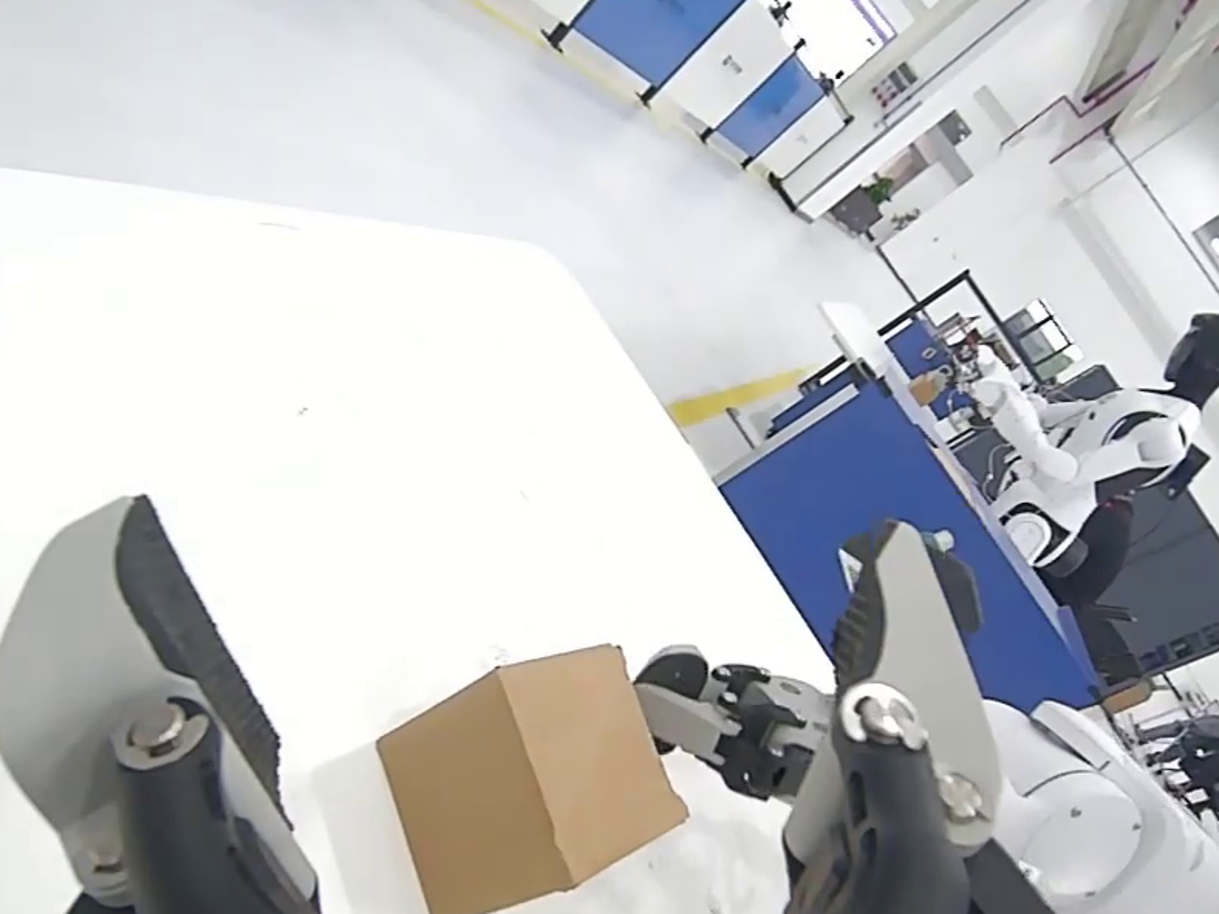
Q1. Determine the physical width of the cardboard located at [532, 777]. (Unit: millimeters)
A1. I'd put it at 108 mm.

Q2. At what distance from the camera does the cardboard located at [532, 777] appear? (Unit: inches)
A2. Around 11 in.

